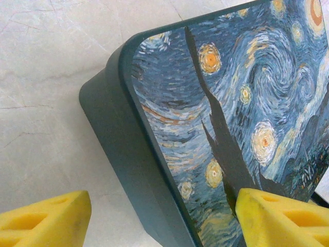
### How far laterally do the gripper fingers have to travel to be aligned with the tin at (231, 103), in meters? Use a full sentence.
The lateral offset of the tin at (231, 103) from the gripper fingertips is 0.034 meters to the right.

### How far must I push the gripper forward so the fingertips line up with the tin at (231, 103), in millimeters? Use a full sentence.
Depth-wise, along the approach, the tin at (231, 103) lies in front of the fingers by 24 millimeters.

